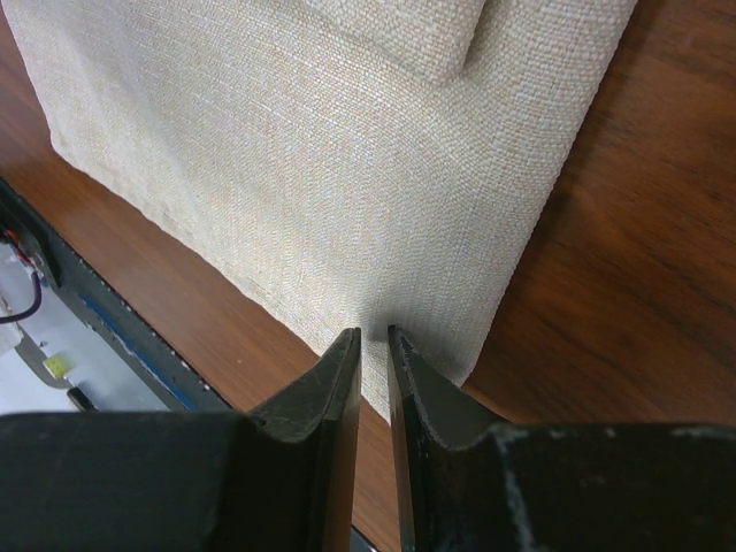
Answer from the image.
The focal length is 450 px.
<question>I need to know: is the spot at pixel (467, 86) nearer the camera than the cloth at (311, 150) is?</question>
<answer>Yes</answer>
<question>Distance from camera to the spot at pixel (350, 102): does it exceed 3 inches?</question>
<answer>Yes</answer>
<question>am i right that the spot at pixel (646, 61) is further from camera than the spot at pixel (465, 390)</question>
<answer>No</answer>
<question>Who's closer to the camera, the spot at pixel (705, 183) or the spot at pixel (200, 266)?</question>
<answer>spot at pixel (705, 183)</answer>
